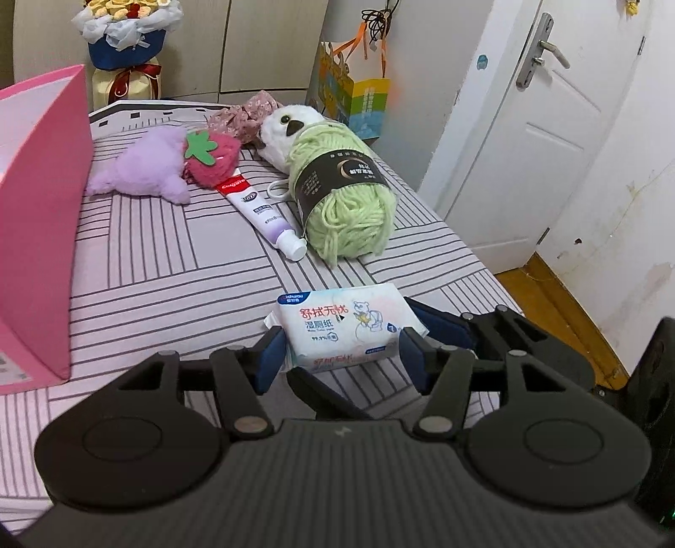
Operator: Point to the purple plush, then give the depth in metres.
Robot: (145, 168), 0.240m
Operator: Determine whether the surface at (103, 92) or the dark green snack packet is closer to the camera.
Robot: Not visible.
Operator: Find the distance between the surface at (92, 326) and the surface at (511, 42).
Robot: ~0.836m.
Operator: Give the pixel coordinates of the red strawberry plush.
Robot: (217, 155)
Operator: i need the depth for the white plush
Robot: ~0.284m.
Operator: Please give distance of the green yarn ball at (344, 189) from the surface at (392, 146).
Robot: ~0.640m.
